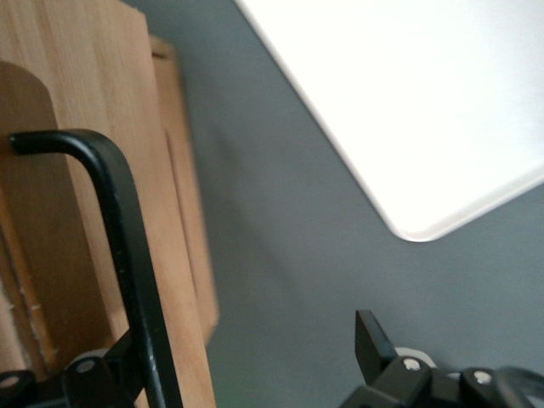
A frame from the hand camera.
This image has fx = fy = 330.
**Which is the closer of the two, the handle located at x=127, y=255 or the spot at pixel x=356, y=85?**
It's the handle located at x=127, y=255.

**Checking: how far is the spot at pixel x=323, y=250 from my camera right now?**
Roughly 39.9 cm.

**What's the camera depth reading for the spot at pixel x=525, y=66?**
I'd say 31.2 cm.

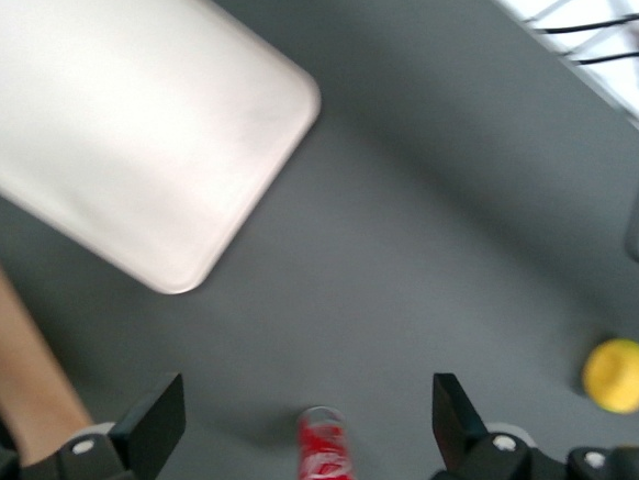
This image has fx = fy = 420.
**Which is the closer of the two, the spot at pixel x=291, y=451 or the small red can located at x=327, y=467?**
It's the small red can located at x=327, y=467.

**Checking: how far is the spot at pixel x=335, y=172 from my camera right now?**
Roughly 45.8 cm.

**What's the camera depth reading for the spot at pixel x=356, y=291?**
I'd say 47.9 cm.

